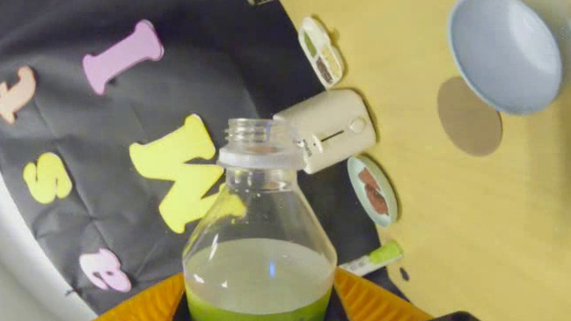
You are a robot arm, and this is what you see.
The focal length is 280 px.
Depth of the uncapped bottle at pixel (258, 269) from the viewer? 0.095 metres
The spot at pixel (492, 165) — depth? 0.280 metres
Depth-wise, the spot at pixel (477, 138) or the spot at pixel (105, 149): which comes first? the spot at pixel (477, 138)
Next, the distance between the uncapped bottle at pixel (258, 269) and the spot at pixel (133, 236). 0.897 metres
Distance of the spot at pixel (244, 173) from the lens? 0.104 metres
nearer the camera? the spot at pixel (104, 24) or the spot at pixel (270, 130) the spot at pixel (270, 130)
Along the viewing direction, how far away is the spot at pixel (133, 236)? 0.808 metres
